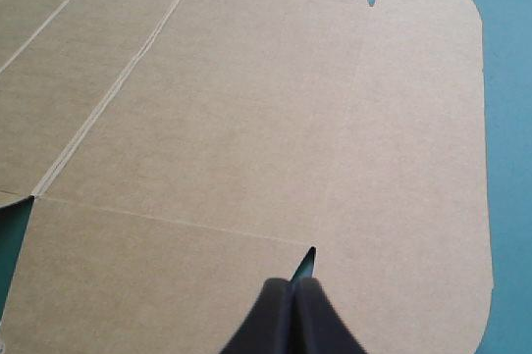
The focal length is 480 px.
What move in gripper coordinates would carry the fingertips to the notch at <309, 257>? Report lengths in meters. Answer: Right 0.011 metres, down 0.066 metres, forward 0.146 metres.
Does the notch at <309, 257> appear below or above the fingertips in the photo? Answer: Above.
